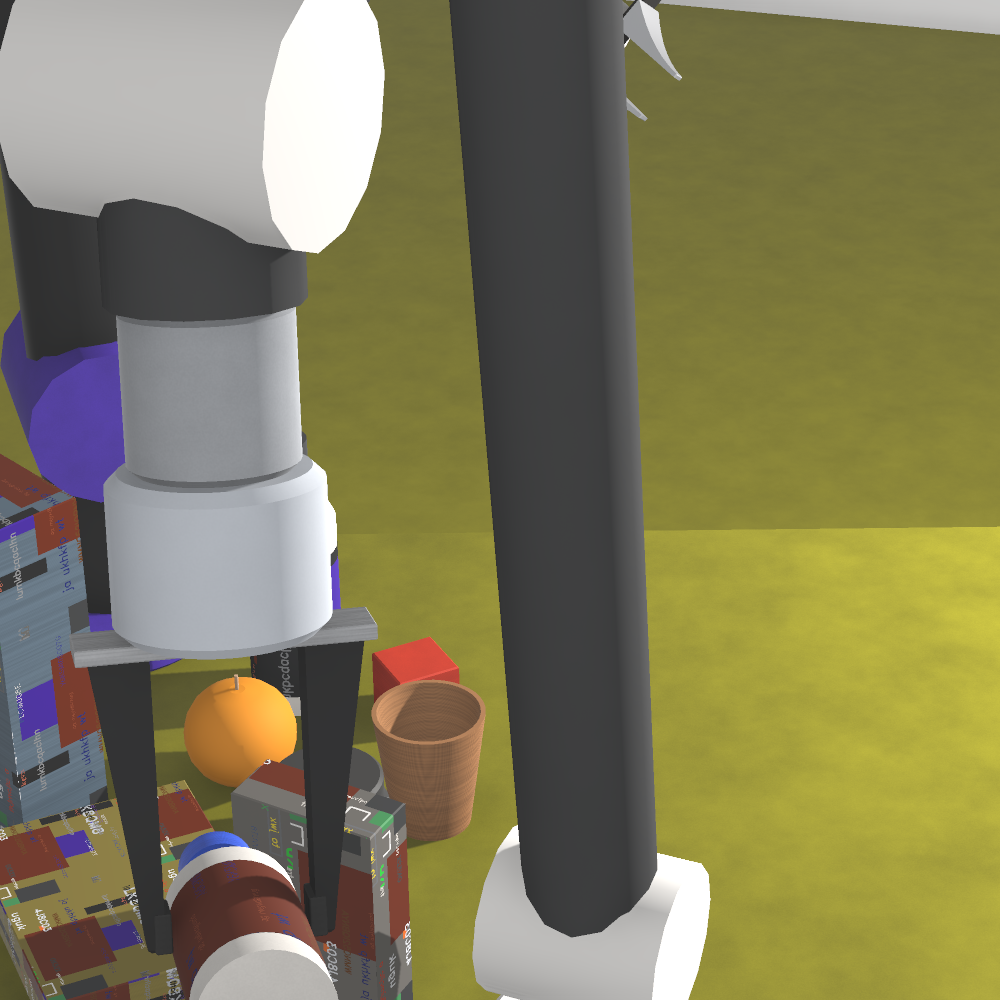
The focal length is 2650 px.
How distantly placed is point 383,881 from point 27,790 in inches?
12.24

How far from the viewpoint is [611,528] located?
3.961ft

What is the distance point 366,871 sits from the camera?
4.555ft

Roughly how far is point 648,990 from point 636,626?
0.693 feet

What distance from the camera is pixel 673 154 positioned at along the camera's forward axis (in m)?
4.210

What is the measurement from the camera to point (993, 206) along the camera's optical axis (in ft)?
13.175

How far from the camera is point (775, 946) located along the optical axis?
1550 mm

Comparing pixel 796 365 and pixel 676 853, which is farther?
pixel 796 365

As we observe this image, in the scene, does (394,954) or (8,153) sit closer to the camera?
(8,153)

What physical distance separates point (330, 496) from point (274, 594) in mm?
2370

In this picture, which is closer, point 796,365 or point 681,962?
point 681,962

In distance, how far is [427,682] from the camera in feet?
5.418

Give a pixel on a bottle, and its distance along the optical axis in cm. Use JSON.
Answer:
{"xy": [241, 927], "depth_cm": 92.7}

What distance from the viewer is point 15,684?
5.171ft

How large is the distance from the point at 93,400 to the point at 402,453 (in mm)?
1666

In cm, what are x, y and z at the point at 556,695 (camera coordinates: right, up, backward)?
(2.7, -9.3, -126.1)

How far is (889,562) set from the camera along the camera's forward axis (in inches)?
75.67

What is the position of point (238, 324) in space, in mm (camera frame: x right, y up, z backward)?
(-88, 59, -892)
